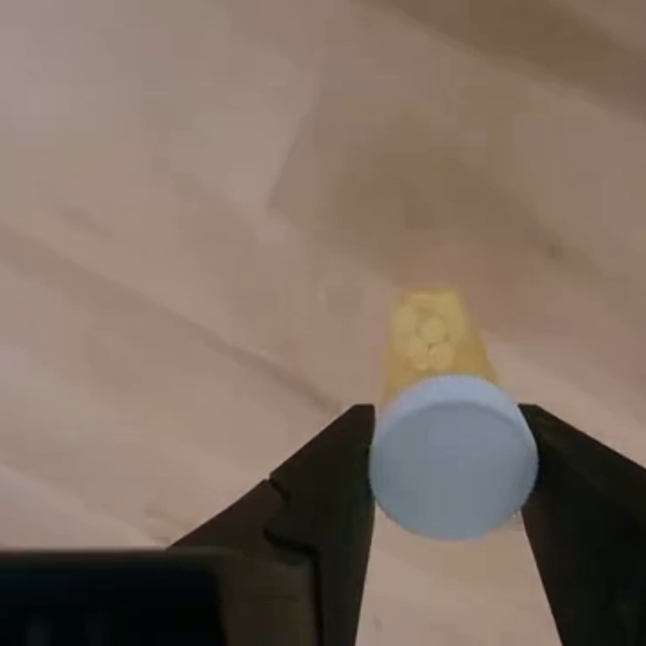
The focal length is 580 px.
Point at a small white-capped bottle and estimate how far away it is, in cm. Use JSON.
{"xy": [445, 431], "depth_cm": 8.9}
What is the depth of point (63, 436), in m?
0.22
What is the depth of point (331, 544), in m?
0.07
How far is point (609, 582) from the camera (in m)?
0.07
